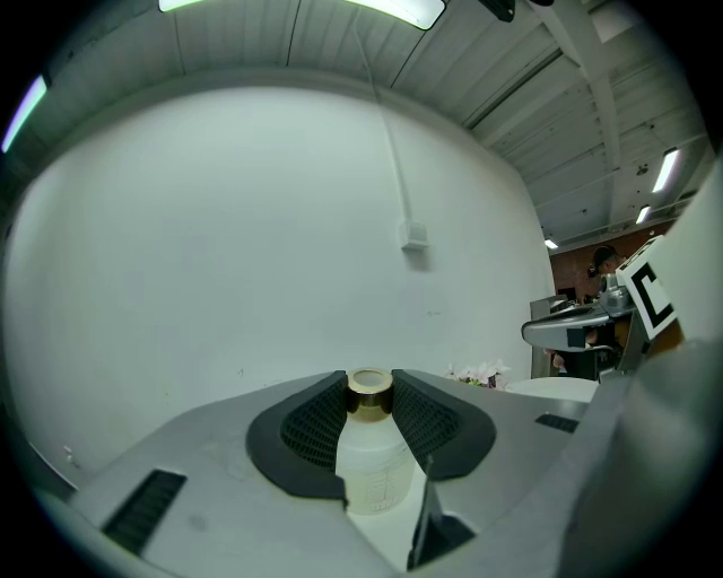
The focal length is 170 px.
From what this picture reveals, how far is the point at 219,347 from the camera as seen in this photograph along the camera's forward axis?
0.32m

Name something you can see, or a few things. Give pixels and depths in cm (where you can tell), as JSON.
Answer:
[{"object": "small container", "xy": [372, 457]}, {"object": "gold cap", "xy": [369, 390], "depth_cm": 9.5}]

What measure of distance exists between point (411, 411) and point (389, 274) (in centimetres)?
43.9

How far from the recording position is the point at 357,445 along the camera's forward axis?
0.33 m

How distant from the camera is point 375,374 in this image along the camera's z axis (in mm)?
105

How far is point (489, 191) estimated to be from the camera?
88.3 centimetres

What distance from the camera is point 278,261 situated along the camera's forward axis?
1.310 feet

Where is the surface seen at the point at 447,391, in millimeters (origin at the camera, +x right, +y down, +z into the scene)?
(44, 54, 76)

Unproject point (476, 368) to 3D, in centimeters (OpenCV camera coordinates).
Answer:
(25.1, 17.9, 32.2)

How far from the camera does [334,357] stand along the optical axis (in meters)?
0.41

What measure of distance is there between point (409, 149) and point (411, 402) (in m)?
0.93

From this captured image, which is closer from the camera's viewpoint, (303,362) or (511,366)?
(303,362)

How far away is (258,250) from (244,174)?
0.852 feet

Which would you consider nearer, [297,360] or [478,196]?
[297,360]

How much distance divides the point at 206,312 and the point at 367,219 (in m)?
0.51

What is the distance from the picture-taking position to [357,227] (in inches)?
19.33

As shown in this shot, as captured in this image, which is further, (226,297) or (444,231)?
(444,231)

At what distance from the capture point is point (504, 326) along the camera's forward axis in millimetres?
708
